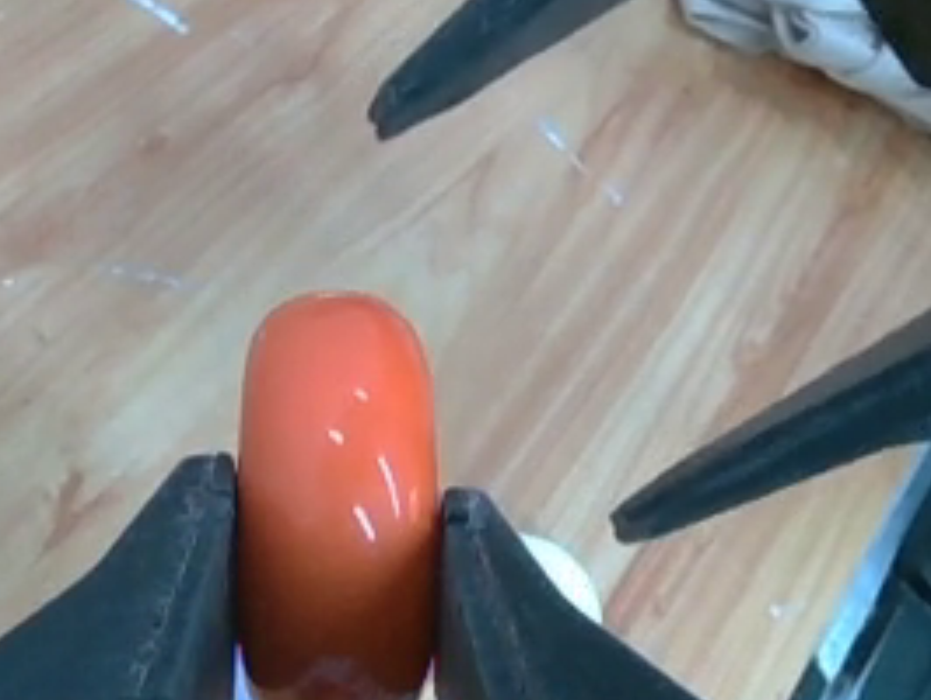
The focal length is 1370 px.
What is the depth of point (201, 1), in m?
0.426
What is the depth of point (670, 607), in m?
0.424
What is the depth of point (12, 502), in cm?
34.6
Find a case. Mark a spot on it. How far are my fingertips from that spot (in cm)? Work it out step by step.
Where the fingertips would meet: at (336, 501), depth ≈ 14.9 cm
Case: at (334, 463), depth ≈ 12.9 cm
Ahead = object depth - fingertip depth = 12.9 - 14.9 = -2.0 cm
Right of the fingertips ≈ 0.0 cm
Down from the fingertips ≈ -0.6 cm
Total distance = √(ahead² + right² + down²) = √((-2.0)² + 0.0² + (-0.6)²) = 2.1 cm
